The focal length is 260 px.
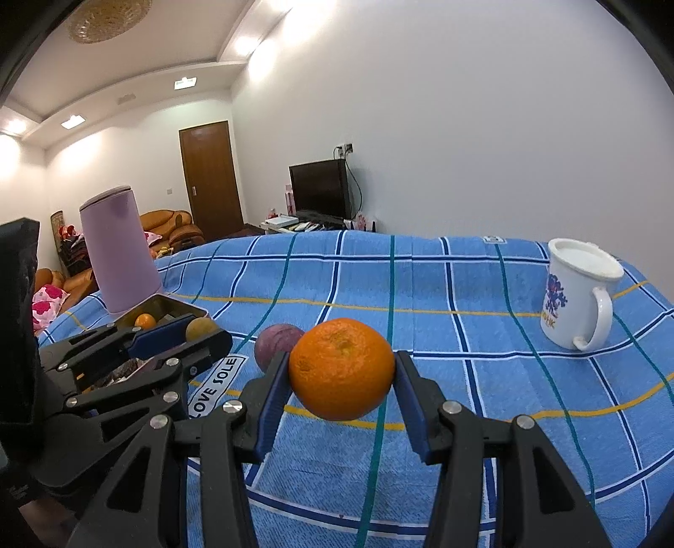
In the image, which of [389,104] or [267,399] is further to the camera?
[389,104]

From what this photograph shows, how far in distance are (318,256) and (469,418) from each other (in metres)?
0.33

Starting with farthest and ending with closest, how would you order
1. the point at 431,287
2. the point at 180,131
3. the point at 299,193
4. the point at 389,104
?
the point at 180,131
the point at 299,193
the point at 389,104
the point at 431,287

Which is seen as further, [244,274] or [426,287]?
[244,274]

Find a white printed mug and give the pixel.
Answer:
[577, 295]

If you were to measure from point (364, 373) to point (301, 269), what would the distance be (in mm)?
295

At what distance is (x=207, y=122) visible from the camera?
10.855 ft

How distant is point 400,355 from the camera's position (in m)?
0.11

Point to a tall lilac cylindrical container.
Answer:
[118,249]

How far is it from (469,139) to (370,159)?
2.398ft

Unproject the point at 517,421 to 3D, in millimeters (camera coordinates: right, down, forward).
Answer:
(57, 42, 61)

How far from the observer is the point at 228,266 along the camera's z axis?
0.41 m

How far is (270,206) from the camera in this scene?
10.529 ft

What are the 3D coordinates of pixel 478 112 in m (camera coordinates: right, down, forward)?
(0.657, -0.843, 0.881)

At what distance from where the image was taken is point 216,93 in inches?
124.50

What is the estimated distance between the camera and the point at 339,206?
1821mm

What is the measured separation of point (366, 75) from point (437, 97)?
1.961 feet

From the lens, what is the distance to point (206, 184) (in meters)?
3.71

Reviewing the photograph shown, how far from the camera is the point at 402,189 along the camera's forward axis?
4.806 feet
